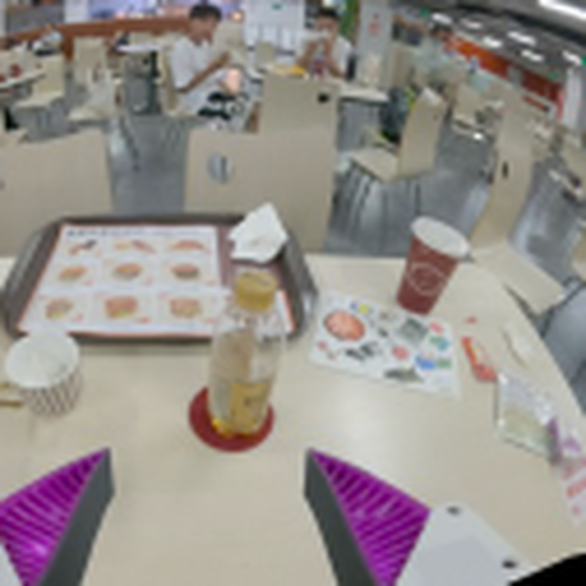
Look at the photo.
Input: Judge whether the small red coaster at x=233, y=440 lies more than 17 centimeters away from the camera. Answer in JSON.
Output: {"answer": true}
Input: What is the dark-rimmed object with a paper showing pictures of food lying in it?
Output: It is a serving tray.
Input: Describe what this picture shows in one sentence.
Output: A gripper with purple ridged fingers is over a pale table holding a tray, cups, a bottle and some papers, in a dining area where people sit in the background.
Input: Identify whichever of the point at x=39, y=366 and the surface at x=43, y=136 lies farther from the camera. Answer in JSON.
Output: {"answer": "surface at x=43, y=136"}
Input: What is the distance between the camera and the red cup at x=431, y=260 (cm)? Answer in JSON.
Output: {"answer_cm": 54.1}
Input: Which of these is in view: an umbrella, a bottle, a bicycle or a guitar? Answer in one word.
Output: Bottle
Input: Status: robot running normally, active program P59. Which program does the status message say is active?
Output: The active program is P59.
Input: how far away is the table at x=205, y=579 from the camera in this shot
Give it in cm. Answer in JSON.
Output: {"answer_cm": 27.0}
